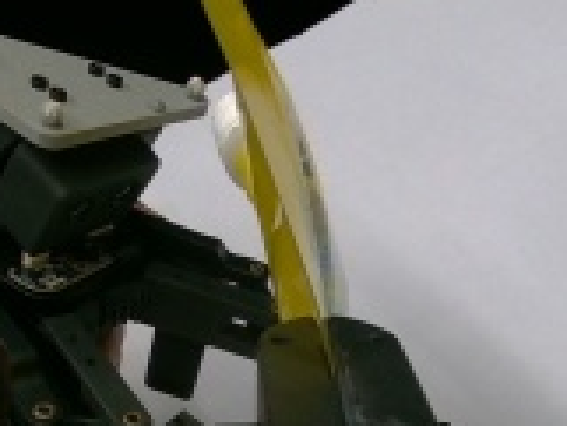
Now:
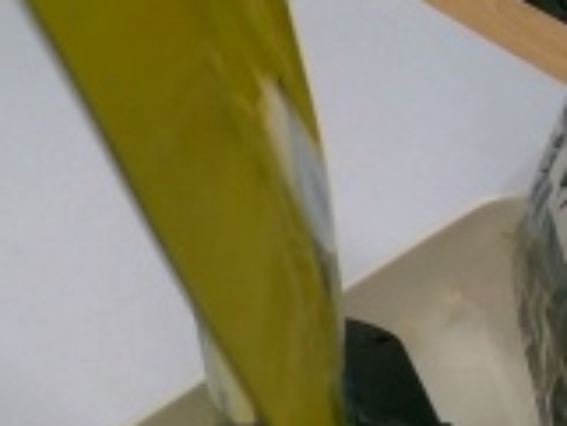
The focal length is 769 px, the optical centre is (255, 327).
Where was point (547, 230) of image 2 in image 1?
out of view
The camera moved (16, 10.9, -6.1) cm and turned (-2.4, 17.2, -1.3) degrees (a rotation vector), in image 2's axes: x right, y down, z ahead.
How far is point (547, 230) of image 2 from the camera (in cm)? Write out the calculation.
In image 1: out of view, so can't triangulate
Estimated depth ≈ 21.8 cm
